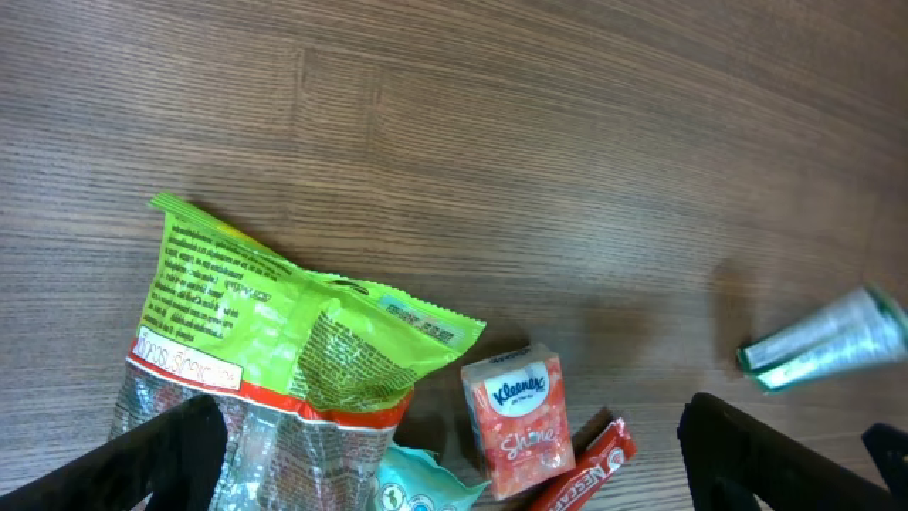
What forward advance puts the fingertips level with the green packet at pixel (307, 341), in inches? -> Looks like 3 inches.
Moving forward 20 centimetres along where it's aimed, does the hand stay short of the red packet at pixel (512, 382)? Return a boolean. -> False
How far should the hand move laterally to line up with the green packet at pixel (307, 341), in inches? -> Estimate: 2 inches left.
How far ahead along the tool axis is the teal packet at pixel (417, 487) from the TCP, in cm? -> 9 centimetres from the fingertips.
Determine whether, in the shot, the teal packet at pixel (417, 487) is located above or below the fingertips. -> The teal packet at pixel (417, 487) appears below the fingertips in the shot.
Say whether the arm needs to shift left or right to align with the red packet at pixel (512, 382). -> Right.
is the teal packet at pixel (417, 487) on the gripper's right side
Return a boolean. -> False
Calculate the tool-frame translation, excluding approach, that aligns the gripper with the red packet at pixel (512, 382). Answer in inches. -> Move 1 inch right and 4 inches down.
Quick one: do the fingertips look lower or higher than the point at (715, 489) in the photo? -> The fingertips are higher in the photo.
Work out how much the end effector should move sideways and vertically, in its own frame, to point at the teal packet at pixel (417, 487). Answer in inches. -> You'd move 1 inch left and 5 inches down.
